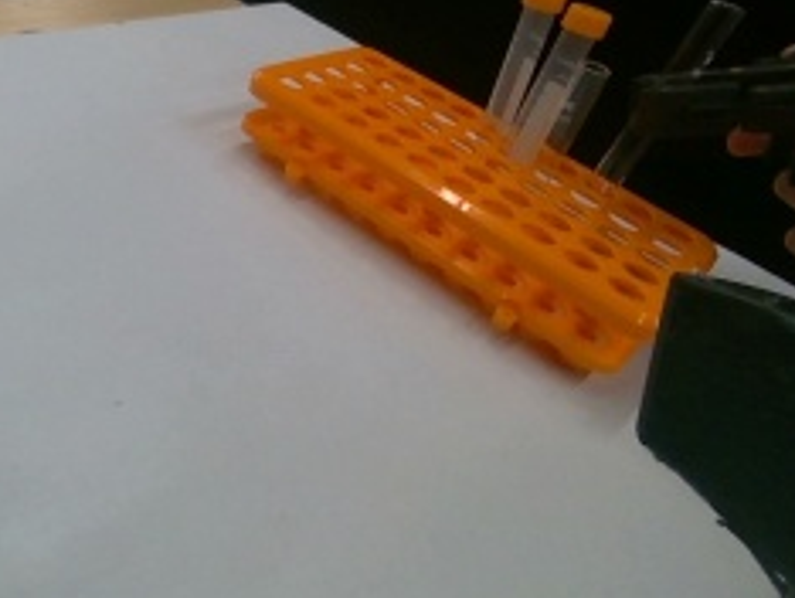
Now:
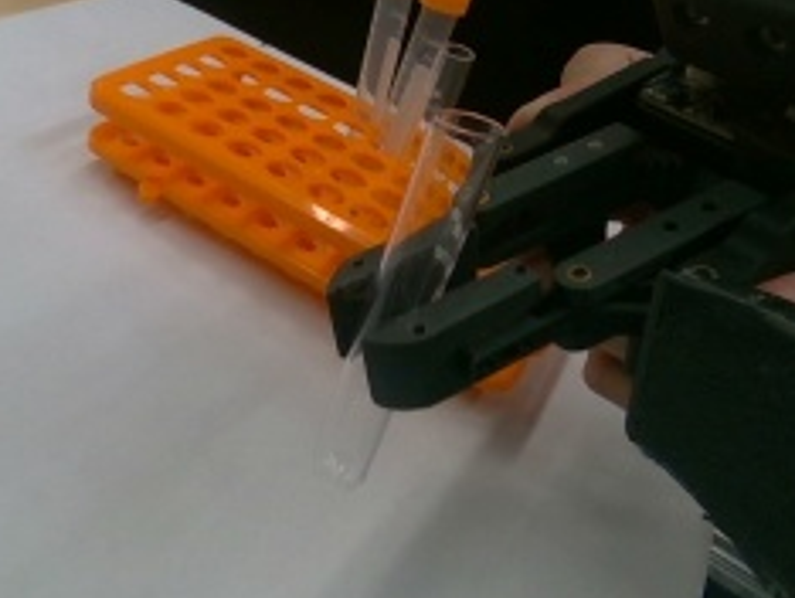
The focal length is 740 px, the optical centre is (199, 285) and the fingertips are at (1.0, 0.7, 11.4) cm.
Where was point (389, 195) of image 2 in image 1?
[514, 193]
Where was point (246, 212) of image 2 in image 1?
[381, 197]
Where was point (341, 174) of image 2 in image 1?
[471, 172]
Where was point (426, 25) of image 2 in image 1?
[564, 46]
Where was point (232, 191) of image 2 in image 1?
[373, 177]
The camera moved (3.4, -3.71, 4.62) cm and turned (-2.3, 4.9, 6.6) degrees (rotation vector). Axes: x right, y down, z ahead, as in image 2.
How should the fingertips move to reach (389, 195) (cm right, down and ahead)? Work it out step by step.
Same point in image 1: (514, 193)
Lens distortion: small
Without the rotation = (514, 193) rotated by (2.3, -4.9, -6.6) degrees = (430, 135)
Shift in y = 135 − 195 = -60 px
Pixels from centre = 135 − 285 = -150 px
Depth = (focal length × move down − pixels from centre × move ahead) ÷ shift = (740 × (-3.71) − (-150) × 4.62) ÷ (-60) = (-2745.4 − (-693)) ÷ (-60) = -2052.4 ÷ (-60) = 34.2 cm
Right of the camera = (x − centre x) × depth ÷ focal length = (389 − 199) × 34.2 ÷ 740 = 8.8 cm
Down from the camera = (y − centre y) × depth ÷ focal length = (195 − 285) × 34.2 ÷ 740 = -4.2 cm
From the fingertips = (right, down, depth) − fingertips = (8.8, -4.2, 34.2) − (1.0, 0.7, 11.4) = (7.8, -4.9, 22.8) cm
Between the fingers? no
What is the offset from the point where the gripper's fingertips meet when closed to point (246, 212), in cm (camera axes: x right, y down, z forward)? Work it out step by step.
Same point in image 1: (381, 197)
Lens distortion: small
Without the rotation = (381, 197) rotated by (2.3, -4.9, -6.6) degrees = (303, 152)
Shift in y = 152 − 212 = -60 px
Pixels from centre = 152 − 285 = -133 px
Depth = (focal length × move down − pixels from centre × move ahead) ÷ shift = (740 × (-3.71) − (-133) × 4.62) ÷ (-60) = (-2745.4 − (-614.46)) ÷ (-60) = -2130.94 ÷ (-60) = 35.5 cm
Right of the camera = (x − centre x) × depth ÷ focal length = (246 − 199) × 35.5 ÷ 740 = 2.3 cm
Down from the camera = (y − centre y) × depth ÷ focal length = (212 − 285) × 35.5 ÷ 740 = -3.5 cm
From the fingertips = (right, down, depth) − fingertips = (2.3, -3.5, 35.5) − (1.0, 0.7, 11.4) = (1.3, -4.2, 24.1) cm
Between the fingers? no
